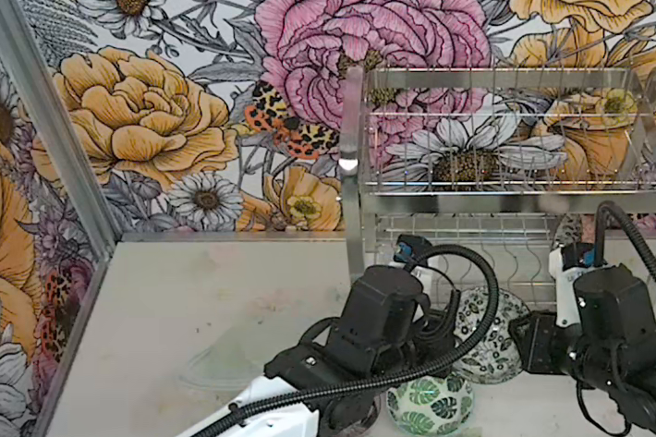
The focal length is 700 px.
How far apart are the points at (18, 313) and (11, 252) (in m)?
0.087
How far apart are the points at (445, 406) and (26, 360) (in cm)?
60.6
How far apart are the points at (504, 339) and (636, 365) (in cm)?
23.6
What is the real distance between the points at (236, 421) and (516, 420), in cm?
55.5
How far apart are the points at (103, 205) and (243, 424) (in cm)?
80.8
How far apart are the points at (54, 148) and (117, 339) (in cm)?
30.6
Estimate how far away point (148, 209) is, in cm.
122.0
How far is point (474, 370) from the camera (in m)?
0.844
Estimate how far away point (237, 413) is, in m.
0.530
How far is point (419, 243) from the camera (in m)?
0.716
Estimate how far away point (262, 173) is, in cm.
116.2
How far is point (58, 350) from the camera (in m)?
1.107
